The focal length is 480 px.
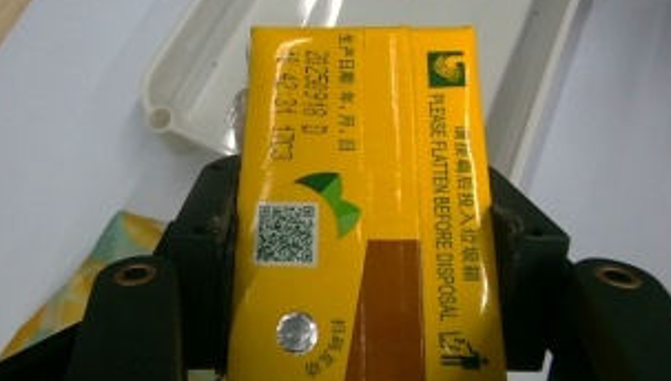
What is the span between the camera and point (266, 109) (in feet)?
0.274

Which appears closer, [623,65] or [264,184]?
[264,184]

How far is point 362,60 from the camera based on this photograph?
8.6cm

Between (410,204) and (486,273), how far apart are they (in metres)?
0.016

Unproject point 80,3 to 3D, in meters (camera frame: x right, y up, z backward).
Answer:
(-0.180, 0.132, -0.320)

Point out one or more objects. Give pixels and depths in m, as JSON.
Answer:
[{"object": "yellow drink carton", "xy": [366, 229], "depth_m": 0.079}]

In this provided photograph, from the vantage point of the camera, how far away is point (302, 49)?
86 mm

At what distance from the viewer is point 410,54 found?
0.286 feet

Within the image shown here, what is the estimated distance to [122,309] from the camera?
0.061 metres

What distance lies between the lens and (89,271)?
211mm

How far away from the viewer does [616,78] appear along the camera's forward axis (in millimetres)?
299

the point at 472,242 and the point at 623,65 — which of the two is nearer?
the point at 472,242

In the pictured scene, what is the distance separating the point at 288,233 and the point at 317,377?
2.2cm

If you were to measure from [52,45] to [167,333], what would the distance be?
0.330m

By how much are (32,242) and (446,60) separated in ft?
0.927

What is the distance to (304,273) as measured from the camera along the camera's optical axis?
0.076m

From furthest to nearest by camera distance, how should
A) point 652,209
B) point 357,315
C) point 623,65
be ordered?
point 623,65 > point 652,209 > point 357,315

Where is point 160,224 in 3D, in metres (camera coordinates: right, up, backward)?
(-0.077, -0.015, -0.206)
